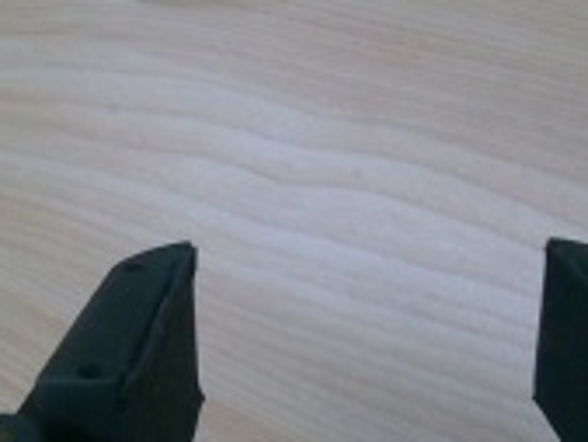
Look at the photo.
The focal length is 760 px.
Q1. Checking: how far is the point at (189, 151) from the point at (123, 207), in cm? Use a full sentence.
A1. The point at (123, 207) lies at a distance from the point at (189, 151) of about 2.8 cm.

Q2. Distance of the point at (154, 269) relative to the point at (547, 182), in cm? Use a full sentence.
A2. From the point at (547, 182) to the point at (154, 269) it is 16.0 cm.

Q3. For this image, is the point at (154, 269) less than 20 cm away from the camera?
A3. yes

